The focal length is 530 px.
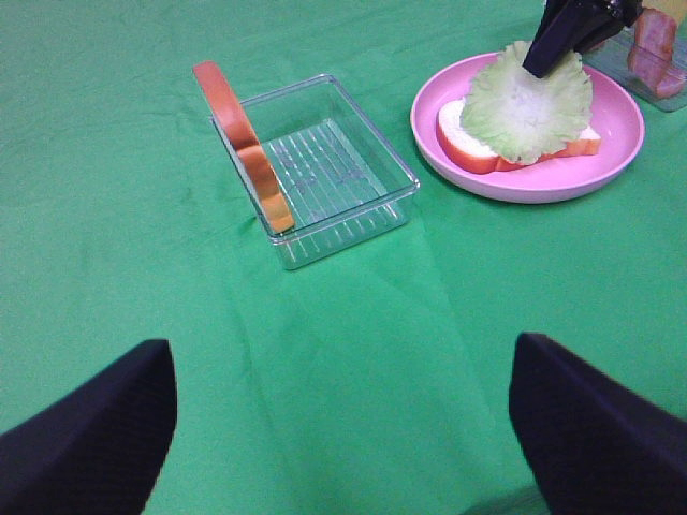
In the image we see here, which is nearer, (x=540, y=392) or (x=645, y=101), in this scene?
(x=540, y=392)

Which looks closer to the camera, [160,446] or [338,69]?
[160,446]

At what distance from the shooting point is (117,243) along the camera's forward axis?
48.3 centimetres

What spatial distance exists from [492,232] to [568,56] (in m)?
0.157

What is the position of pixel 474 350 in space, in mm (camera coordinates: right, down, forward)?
(97, 84, 386)

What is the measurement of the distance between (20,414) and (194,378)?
0.125 m

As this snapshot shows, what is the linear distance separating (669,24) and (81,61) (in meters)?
0.672

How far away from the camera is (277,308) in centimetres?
42.3

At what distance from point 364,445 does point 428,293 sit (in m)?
0.129

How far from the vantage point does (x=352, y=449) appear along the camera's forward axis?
34.8 cm

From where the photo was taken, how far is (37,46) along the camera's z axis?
0.731 meters

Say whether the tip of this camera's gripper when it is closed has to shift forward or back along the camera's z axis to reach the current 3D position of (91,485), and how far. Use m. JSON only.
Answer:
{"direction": "back", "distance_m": 0.037}

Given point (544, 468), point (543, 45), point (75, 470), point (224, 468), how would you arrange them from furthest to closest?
1. point (543, 45)
2. point (224, 468)
3. point (544, 468)
4. point (75, 470)

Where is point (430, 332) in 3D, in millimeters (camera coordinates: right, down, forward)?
(67, 74, 398)

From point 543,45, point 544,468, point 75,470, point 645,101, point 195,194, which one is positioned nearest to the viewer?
point 75,470

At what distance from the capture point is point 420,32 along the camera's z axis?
26.60 inches

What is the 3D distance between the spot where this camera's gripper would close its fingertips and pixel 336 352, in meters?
0.278

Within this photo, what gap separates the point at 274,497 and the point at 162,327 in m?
0.160

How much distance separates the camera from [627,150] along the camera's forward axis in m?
0.476

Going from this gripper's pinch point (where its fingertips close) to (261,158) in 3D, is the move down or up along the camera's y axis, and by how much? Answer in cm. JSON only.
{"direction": "up", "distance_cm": 9.0}

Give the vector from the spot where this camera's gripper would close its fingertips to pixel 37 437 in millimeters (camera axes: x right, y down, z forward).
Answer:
(-45, -2, -42)

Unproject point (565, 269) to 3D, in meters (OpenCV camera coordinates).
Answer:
(0.178, 0.029, 0.425)

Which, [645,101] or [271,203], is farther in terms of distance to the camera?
[645,101]

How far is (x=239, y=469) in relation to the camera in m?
0.346

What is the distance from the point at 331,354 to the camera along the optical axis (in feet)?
1.289

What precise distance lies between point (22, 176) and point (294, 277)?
328 millimetres

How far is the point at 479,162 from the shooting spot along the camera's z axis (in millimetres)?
486
